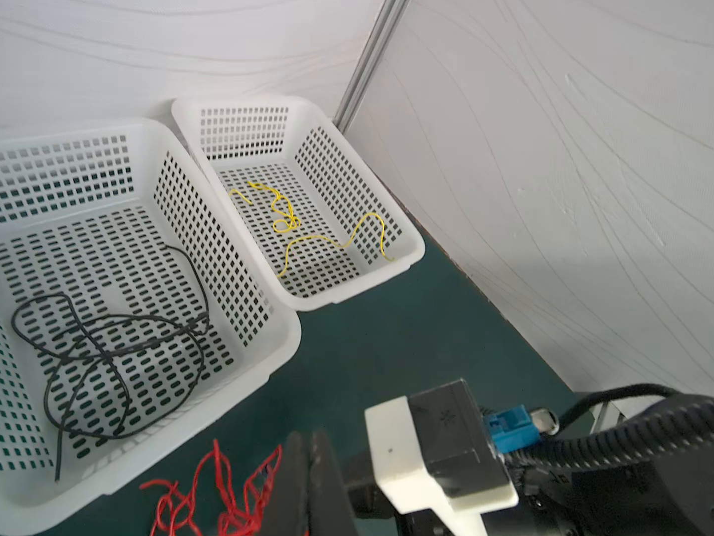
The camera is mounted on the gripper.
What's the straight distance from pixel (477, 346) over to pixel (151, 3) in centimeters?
64.8 cm.
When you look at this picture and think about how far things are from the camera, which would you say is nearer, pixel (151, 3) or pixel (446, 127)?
Pixel (151, 3).
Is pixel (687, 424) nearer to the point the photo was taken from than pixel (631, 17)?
Yes.
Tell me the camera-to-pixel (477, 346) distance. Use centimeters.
60.2 cm.
